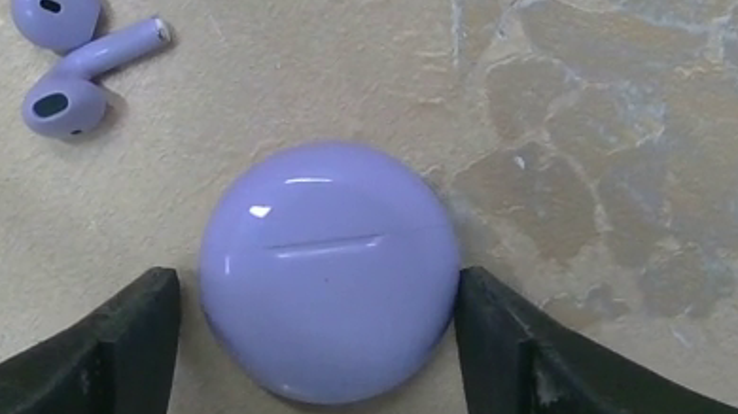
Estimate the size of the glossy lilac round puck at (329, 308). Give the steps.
Real size ≈ 4.9 cm
Edges: (329, 144), (329, 403)
Apparent size = 403 - 144 = 259 px
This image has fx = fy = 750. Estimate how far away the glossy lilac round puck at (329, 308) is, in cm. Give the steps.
Distance from the camera = focal length * real size / apparent size = 750 * 4.9 / 259 = 14.2 cm
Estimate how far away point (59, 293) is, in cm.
15.4
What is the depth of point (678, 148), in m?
0.153
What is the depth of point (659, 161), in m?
0.153
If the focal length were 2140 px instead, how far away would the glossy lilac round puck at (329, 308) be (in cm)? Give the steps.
Distance from the camera = focal length * real size / apparent size = 2140 * 4.9 / 259 = 40.5 cm
